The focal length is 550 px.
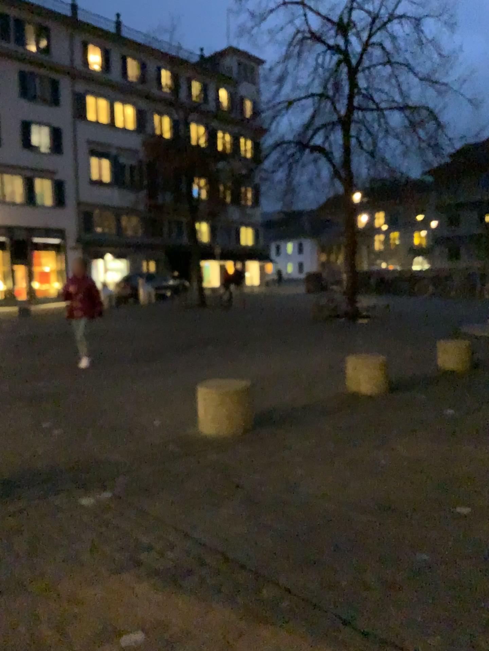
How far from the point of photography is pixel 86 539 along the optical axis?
2.83 m

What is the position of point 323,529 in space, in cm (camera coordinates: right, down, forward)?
(44, 115, 297)

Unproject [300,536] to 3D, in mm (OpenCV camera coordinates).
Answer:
(301, 1152, 2881)

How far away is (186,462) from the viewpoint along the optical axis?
4.04 metres

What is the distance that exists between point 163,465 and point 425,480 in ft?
6.02

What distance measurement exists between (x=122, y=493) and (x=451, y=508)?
6.56ft

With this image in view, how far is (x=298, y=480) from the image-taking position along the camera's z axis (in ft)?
12.1

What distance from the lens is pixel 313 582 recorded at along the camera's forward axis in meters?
2.45

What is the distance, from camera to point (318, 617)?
219cm

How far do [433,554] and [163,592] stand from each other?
133 cm

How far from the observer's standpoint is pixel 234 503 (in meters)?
3.31

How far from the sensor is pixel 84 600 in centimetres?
229

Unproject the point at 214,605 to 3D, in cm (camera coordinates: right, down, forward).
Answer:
(-12, 119, 225)

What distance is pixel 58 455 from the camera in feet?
13.6

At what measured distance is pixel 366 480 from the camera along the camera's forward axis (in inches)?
145
